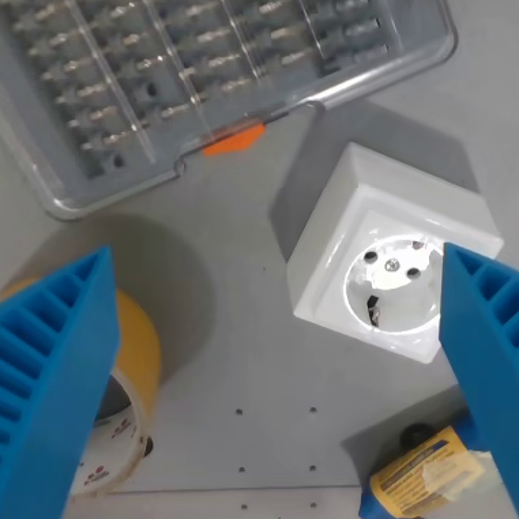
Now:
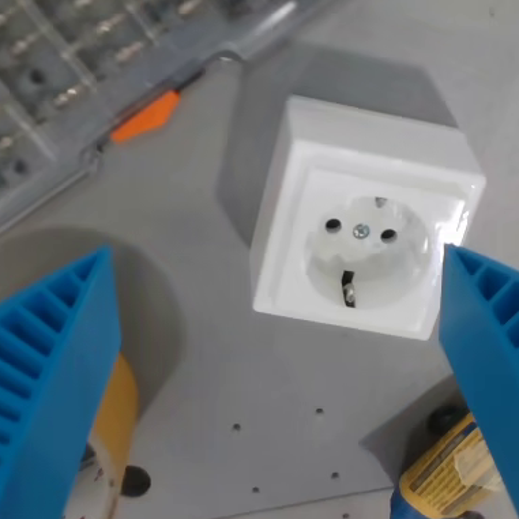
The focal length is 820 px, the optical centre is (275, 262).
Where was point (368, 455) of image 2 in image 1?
[345, 455]
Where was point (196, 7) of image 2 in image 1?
[298, 60]
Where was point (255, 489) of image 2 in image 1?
[241, 469]
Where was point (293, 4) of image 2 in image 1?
[375, 73]
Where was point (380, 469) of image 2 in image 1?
[352, 468]
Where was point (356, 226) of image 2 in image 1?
[388, 261]
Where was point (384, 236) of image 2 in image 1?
[410, 272]
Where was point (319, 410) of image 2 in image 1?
[313, 409]
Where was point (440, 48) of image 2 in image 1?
[480, 128]
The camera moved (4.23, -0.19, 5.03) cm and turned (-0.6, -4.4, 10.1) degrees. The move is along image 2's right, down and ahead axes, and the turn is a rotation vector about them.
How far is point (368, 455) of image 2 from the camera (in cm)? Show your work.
Match in image 1: (345, 455)
Lens distortion: small
Corrected for the turn = (345, 455) rotated by (0.6, 4.4, -10.1) degrees = (441, 427)
Parallax in x = 441 - 368 = 73 px
Pixels from centre = 441 - 275 = 166 px
Depth = (focal length × move right - pixels from centre × move ahead) / parallax = (820 × 4.23 - 166 × 5.03) / 73 = (3468.6 - 834.98) / 73 = 2633.62 / 73 = 36.1 cm
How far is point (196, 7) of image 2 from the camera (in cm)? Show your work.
Match in image 1: (298, 60)
Lens distortion: small
Corrected for the turn = (298, 60) rotated by (0.6, 4.4, -10.1) degrees = (324, 44)
Parallax in x = 324 - 196 = 128 px
Pixels from centre = 324 - 275 = 49 px
Depth = (focal length × move right - pixels from centre × move ahead) / parallax = (820 × 4.23 - 49 × 5.03) / 128 = (3468.6 - 246.47) / 128 = 3222.13 / 128 = 25.2 cm
